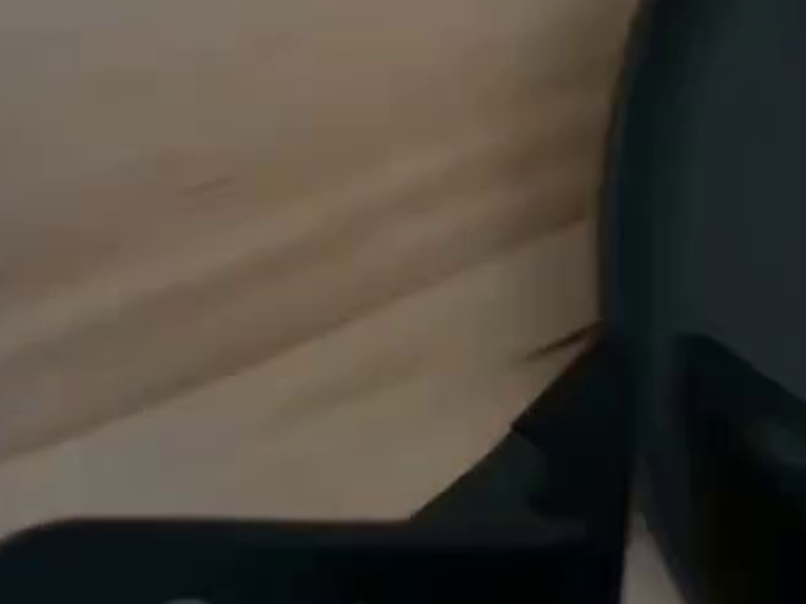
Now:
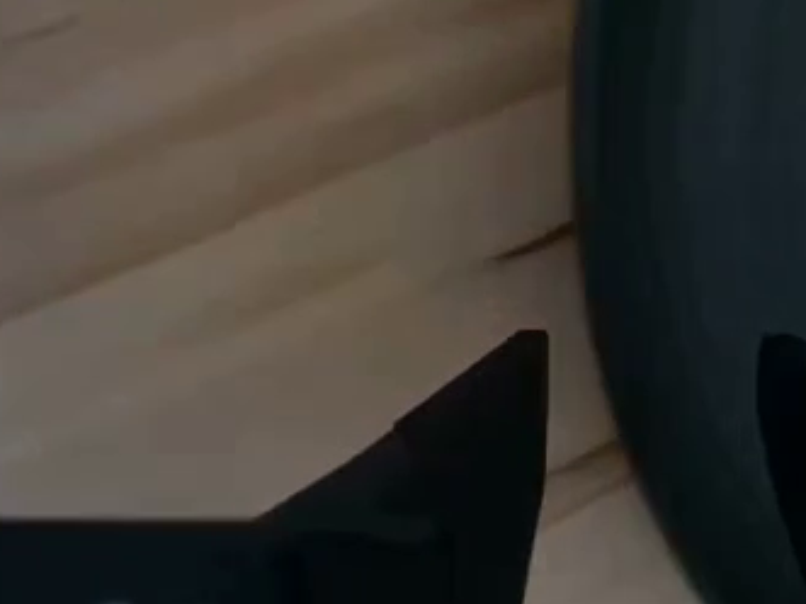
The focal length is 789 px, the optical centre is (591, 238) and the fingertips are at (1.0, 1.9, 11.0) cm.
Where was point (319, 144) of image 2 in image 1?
[396, 268]
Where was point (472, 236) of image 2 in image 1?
[509, 338]
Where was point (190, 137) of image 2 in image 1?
[304, 263]
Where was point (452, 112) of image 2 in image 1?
[495, 244]
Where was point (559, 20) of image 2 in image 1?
[584, 169]
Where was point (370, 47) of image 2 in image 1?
[434, 196]
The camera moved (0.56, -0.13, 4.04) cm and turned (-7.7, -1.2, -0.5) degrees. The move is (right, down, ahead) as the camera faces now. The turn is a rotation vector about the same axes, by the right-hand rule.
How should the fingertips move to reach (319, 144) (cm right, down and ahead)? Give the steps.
Match in image 1: (396, 268)
Lens distortion: small
Corrected for the turn = (396, 268) rotated by (7.7, 1.2, 0.5) degrees = (413, 160)
Shift in x = 413 − 319 = 94 px
Pixels from centre = 413 − 591 = -178 px
Depth = (focal length × move right − pixels from centre × move ahead) / shift = (789 × 0.56 − (-178) × 4.04) / 94 = (441.84 − (-719.12)) / 94 = 1160.96 / 94 = 12.4 cm
Right of the camera = (x − centre x) × depth / focal length = (319 − 591) × 12.4 / 789 = -4.3 cm
Down from the camera = (y − centre y) × depth / focal length = (144 − 238) × 12.4 / 789 = -1.5 cm
From the fingertips = (right, down, depth) − fingertips = (-4.3, -1.5, 12.4) − (1.0, 1.9, 11.0) = (-5.3, -3.4, 1.4) cm
Between the fingers? no
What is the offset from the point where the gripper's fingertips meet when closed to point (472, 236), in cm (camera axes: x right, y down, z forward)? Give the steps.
Match in image 1: (509, 338)
Lens distortion: small
Corrected for the turn = (509, 338) rotated by (7.7, 1.2, 0.5) degrees = (526, 231)
Shift in x = 526 − 472 = 54 px
Pixels from centre = 526 − 591 = -65 px
Depth = (focal length × move right − pixels from centre × move ahead) / shift = (789 × 0.56 − (-65) × 4.04) / 54 = (441.84 − (-262.6)) / 54 = 704.44 / 54 = 13.0 cm
Right of the camera = (x − centre x) × depth / focal length = (472 − 591) × 13.0 / 789 = -2.0 cm
Down from the camera = (y − centre y) × depth / focal length = (236 − 238) × 13.0 / 789 = 0.0 cm
From the fingertips = (right, down, depth) − fingertips = (-2.0, 0.0, 13.0) − (1.0, 1.9, 11.0) = (-3.0, -1.9, 2.0) cm
Between the fingers? no
